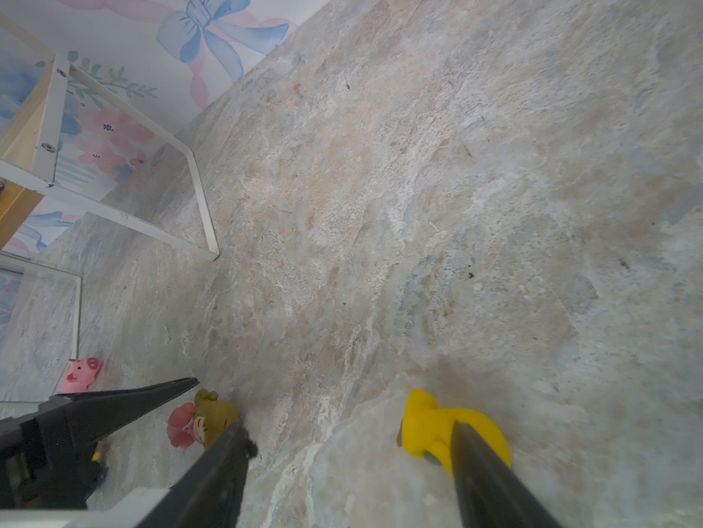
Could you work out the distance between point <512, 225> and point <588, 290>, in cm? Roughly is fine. 5 centimetres.
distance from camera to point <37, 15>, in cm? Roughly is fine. 38 centimetres.
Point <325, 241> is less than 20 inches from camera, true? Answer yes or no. Yes.
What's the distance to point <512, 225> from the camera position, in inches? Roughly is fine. 8 inches.
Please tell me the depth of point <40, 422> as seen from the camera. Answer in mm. 146 millimetres.
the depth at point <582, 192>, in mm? 190 millimetres.
